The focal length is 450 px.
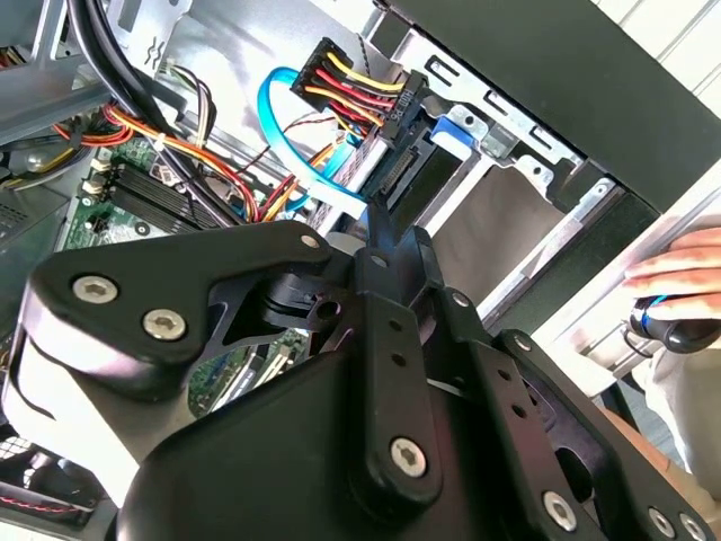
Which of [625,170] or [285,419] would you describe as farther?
[625,170]

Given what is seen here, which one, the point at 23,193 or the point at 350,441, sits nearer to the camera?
the point at 350,441

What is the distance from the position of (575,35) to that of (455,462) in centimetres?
13.7

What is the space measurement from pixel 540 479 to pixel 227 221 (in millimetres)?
245

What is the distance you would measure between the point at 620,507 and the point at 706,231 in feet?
1.189

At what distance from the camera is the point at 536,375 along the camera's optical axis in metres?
0.109

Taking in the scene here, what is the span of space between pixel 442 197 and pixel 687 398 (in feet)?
1.590

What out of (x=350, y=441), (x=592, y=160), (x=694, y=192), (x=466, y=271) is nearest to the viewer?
(x=350, y=441)

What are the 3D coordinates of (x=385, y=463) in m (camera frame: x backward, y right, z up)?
(-0.062, 0.004, -0.027)

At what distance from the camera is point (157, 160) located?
1.050 ft

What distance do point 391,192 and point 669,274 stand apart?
28.8 centimetres

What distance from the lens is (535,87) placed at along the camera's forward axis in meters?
0.150

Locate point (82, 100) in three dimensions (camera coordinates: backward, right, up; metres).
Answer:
(-0.259, -0.162, 0.098)

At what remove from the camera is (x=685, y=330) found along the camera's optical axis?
0.358m

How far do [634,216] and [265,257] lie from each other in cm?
14.9

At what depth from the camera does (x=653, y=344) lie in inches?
16.47

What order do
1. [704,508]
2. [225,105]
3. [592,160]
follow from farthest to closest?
[704,508] > [225,105] > [592,160]

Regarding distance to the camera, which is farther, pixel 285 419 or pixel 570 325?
pixel 570 325

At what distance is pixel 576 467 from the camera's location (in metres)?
0.097

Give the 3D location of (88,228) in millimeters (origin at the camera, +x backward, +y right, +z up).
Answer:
(-350, -215, 32)

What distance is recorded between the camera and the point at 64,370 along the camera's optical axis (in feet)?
0.219

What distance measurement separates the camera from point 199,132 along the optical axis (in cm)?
26.5

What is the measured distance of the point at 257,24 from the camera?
292 millimetres
